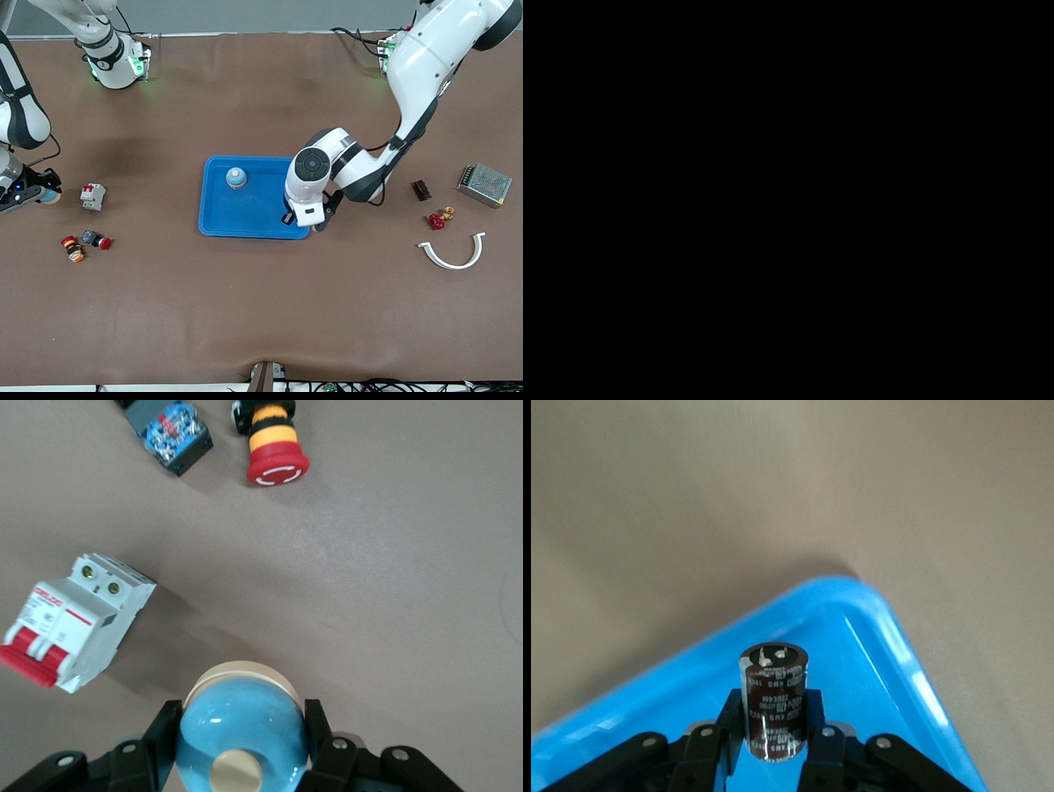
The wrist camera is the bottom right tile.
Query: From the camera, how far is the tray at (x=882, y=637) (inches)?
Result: 6.9
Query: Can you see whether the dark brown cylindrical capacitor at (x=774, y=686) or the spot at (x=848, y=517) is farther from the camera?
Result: spot at (x=848, y=517)
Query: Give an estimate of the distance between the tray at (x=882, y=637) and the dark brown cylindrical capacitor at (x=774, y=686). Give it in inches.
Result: 3.0
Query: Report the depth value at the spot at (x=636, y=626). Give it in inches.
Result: 8.5
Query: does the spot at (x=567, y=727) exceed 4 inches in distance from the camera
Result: yes
